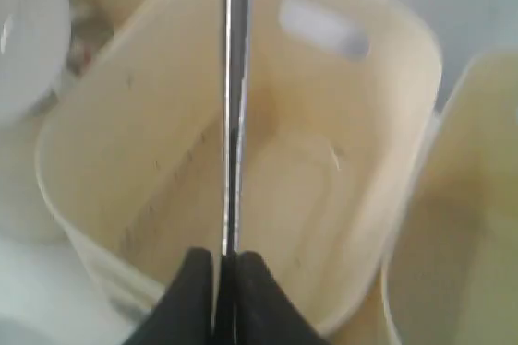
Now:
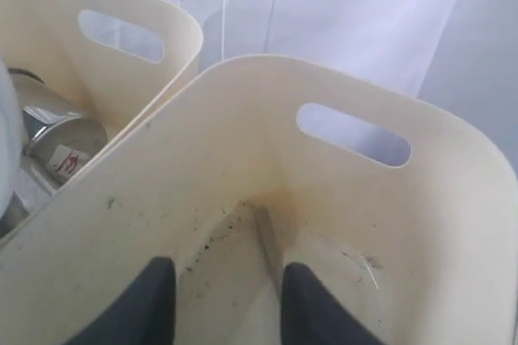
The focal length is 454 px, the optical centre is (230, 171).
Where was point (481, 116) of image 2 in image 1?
[443, 28]
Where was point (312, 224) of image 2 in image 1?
[290, 121]
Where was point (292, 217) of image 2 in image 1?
[273, 115]
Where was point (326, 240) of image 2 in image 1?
[301, 134]
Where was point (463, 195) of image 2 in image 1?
[404, 81]
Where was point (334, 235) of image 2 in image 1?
[308, 130]
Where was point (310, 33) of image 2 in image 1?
out of view
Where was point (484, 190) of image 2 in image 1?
[418, 75]
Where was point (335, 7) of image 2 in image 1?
out of view
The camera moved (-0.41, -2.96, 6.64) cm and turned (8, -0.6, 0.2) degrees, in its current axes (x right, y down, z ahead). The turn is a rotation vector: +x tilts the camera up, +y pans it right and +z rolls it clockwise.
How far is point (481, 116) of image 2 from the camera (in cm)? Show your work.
Match in image 1: (443, 28)
Lens distortion: small
Corrected for the turn = (443, 28) rotated by (-8, 0.6, -0.2) degrees = (441, 94)
Shift in x = 441 - 481 = -40 px
Pixels from centre = 441 - 230 = 211 px
Depth = (focal length × move right - pixels from centre × move ahead) / shift = (454 × (-0.41) - 211 × 6.64) / (-40) = (-186.14 - 1401.04) / (-40) = -1587.18 / (-40) = 39.7 cm
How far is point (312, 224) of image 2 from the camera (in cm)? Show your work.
Match in image 1: (290, 121)
Lens distortion: small
Corrected for the turn = (290, 121) rotated by (-8, 0.6, -0.2) degrees = (294, 184)
Shift in y = 184 - 224 = -40 px
Pixels from centre = 184 - 171 = 13 px
Depth = (focal length × move down - pixels from centre × move ahead) / shift = (454 × (-2.96) - 13 × 6.64) / (-40) = (-1343.84 - 86.32) / (-40) = -1430.16 / (-40) = 35.8 cm
